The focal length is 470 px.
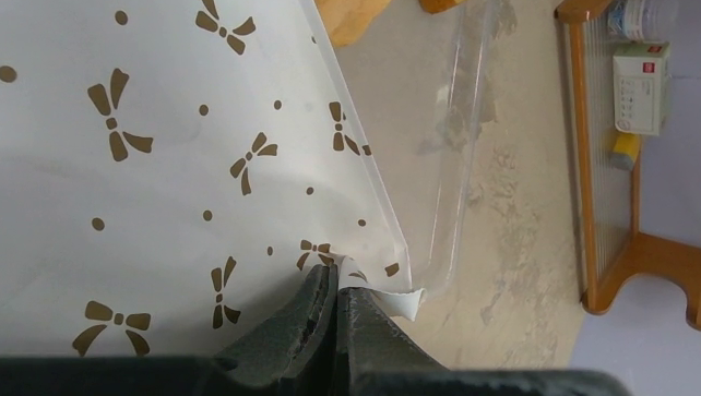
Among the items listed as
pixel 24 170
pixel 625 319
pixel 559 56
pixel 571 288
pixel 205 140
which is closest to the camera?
pixel 24 170

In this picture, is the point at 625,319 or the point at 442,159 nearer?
the point at 442,159

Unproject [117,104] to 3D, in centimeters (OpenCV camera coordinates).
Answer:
(-6.3, -2.5, 12.7)

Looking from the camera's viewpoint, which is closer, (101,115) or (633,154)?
(101,115)

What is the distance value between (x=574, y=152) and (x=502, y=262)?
0.190 metres

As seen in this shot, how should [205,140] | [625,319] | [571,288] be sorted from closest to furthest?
[205,140], [571,288], [625,319]

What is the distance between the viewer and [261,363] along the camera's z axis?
0.074 meters

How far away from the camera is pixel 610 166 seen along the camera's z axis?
653mm

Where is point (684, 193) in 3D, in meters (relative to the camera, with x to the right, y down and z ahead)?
(0.538, -0.007, 0.737)

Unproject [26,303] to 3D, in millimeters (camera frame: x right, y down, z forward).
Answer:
(-81, 26, 118)

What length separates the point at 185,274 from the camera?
13.3 cm

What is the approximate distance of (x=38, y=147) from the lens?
0.388 feet

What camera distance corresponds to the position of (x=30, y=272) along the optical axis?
0.118 m

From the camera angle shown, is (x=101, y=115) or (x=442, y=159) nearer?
(x=101, y=115)

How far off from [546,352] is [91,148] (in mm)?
723

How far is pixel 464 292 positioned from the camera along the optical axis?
1.597ft

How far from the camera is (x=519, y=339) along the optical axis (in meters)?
0.613

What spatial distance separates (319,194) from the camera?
0.147 metres

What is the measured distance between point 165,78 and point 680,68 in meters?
0.753

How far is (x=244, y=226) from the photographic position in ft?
0.459

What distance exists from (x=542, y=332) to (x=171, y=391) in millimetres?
716

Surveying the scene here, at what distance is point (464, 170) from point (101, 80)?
1.157 feet
